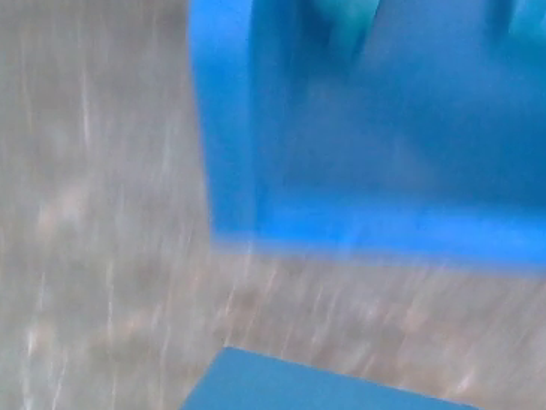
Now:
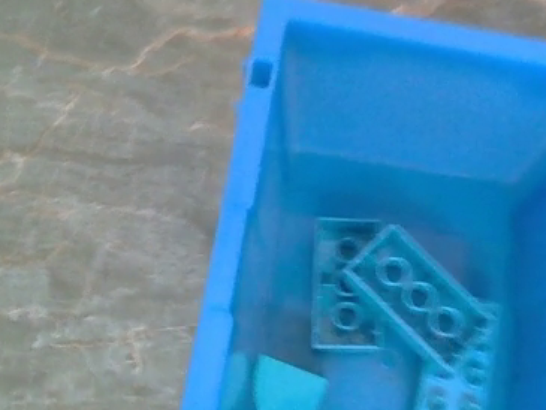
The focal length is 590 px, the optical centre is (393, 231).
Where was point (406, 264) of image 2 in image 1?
out of view
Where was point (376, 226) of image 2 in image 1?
out of view
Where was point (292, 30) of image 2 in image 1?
out of view
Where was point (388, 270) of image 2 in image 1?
out of view
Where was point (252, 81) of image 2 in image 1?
out of view
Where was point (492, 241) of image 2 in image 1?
out of view
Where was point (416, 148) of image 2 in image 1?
out of view
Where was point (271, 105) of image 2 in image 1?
out of view
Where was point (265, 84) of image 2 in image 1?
out of view
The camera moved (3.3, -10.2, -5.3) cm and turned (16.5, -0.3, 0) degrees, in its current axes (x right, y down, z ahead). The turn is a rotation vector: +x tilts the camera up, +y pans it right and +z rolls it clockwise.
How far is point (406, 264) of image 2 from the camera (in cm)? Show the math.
Same point in image 1: out of view, so can't triangulate
Depth by eye ≈ 26.5 cm
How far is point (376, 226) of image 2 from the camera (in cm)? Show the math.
Same point in image 1: out of view, so can't triangulate
Depth by eye ≈ 29.7 cm
